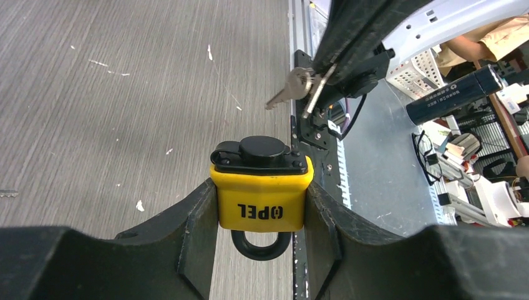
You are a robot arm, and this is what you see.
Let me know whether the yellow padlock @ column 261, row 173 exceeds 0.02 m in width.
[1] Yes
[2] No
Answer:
[1]
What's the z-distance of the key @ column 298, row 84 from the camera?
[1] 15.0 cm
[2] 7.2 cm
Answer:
[1]
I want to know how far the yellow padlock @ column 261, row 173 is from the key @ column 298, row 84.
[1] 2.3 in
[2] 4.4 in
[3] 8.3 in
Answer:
[1]
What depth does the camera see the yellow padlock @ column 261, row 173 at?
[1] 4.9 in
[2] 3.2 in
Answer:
[1]
